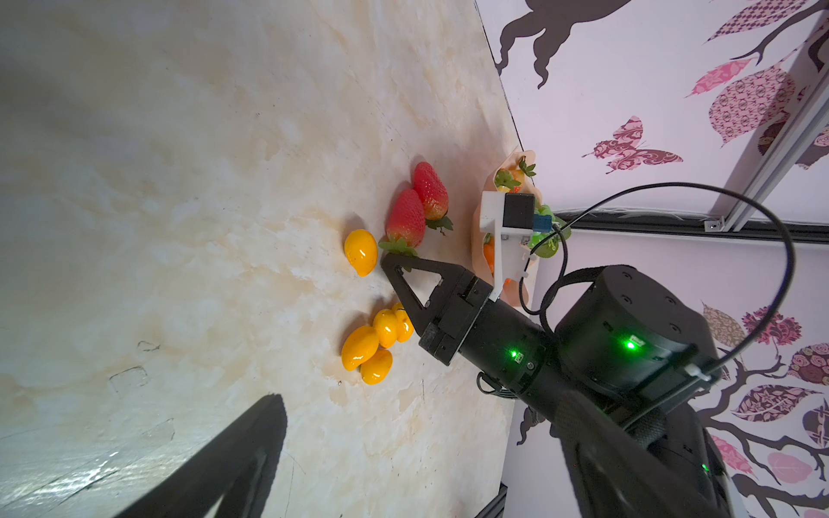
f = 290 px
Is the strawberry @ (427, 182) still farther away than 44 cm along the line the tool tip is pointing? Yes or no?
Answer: no
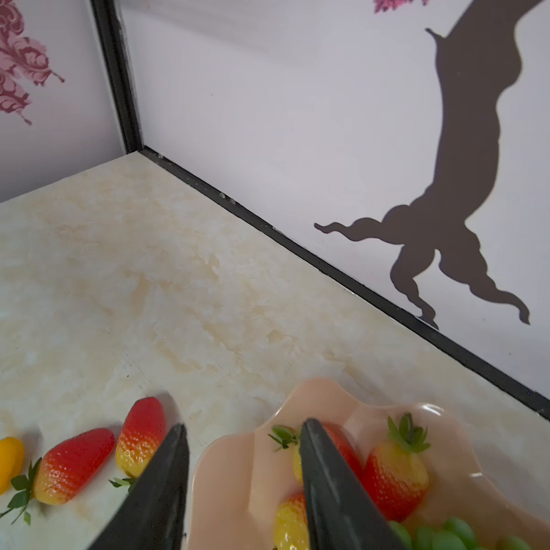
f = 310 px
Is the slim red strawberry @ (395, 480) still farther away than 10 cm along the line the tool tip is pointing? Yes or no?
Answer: no
